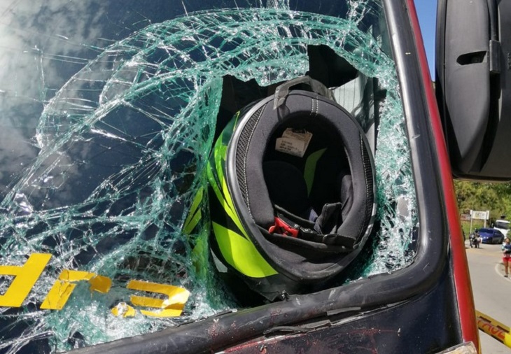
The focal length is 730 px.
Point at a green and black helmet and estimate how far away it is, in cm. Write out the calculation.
Pixel: (290, 190)
Opposite edges: (273, 299), (306, 77)
Size in pixels = sqrt((306 - 273)**2 + (299 - 77)**2) = 224 px
True size ~ 32.9 cm
Distance from the camera = focal length * true size / size in pixels = 730 * 32.9 / 224 = 107.2 cm
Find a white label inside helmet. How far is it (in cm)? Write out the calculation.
Pixel: (294, 142)
Opposite edges: (275, 146), (311, 137)
Size in pixels = sqrt((311 - 275)**2 + (146 - 137)**2) = 37 px
True size ~ 6.0 cm
Distance from the camera = focal length * true size / size in pixels = 730 * 6.0 / 37 = 118.4 cm
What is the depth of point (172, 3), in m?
1.101
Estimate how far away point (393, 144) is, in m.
1.143
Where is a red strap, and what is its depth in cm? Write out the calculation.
Pixel: (283, 228)
Opposite edges: (270, 226), (297, 234)
Size in pixels = sqrt((297 - 270)**2 + (234 - 226)**2) = 28 px
True size ~ 4.0 cm
Distance from the camera = focal length * true size / size in pixels = 730 * 4.0 / 28 = 104.3 cm
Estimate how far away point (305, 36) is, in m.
1.190
